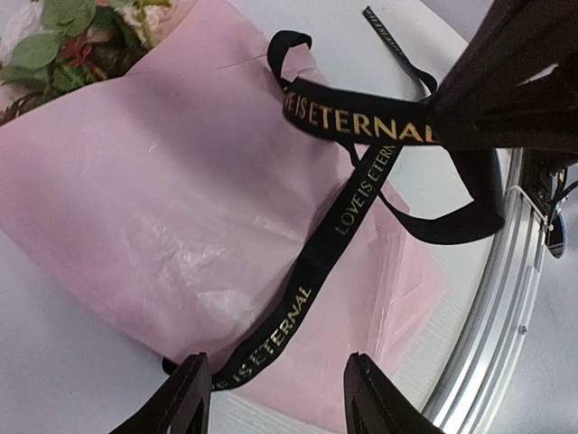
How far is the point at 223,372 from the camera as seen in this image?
0.540 ft

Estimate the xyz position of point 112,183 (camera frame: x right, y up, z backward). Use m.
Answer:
(-0.101, 0.016, -0.166)

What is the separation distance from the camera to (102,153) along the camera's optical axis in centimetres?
16.6

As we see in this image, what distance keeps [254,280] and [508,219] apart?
325 millimetres

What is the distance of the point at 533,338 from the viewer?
0.263m

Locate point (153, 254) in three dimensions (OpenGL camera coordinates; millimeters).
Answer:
(-75, -25, -169)

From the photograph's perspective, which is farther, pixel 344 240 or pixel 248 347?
pixel 344 240

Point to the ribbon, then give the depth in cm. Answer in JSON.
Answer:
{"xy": [316, 263], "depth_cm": 20.4}

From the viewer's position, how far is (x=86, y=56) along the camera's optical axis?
0.175 m

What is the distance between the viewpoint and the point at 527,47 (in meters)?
0.052

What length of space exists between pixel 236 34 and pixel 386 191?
19.0 centimetres

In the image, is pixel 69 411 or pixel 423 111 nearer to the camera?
pixel 423 111

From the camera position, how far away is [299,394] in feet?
0.575

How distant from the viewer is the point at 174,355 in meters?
0.163

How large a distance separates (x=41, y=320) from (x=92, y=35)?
0.718ft

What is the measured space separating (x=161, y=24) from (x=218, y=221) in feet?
0.606

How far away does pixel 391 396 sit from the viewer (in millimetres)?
64

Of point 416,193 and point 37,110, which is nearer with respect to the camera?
point 37,110
